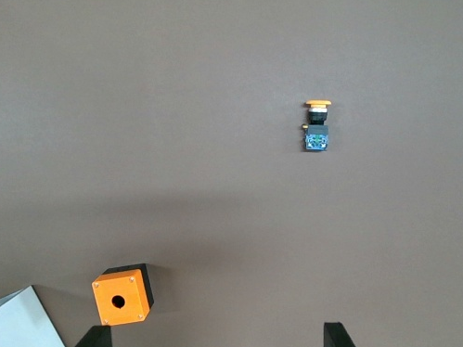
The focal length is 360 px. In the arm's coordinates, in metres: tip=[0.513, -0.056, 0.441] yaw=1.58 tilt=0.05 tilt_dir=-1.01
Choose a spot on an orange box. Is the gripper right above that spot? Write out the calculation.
Orange box: at (122, 292)
Spot straight below the gripper: (244, 196)
Offset right in the picture ~ -0.192 m
Offset up in the picture ~ -0.142 m
Picture right, in the arm's axes = (cos(yaw), sin(yaw)) = (cos(1.58), sin(1.58)) = (-0.009, 1.000)
Picture up, in the arm's axes = (-sin(yaw), cos(yaw)) = (-1.000, -0.009)
Move = offset right * picture right + offset up * picture up = -0.192 * (-0.009, 1.000) + (-0.142) * (-1.000, -0.009) = (0.144, -0.191) m
New position = tip + move = (0.513, -0.056) + (0.144, -0.191) = (0.657, -0.247) m
Length of the move = sqrt(0.144**2 + (-0.191)**2) = 0.239 m
Lined up (within 0.02 m)? 0.239 >= 0.02, so no
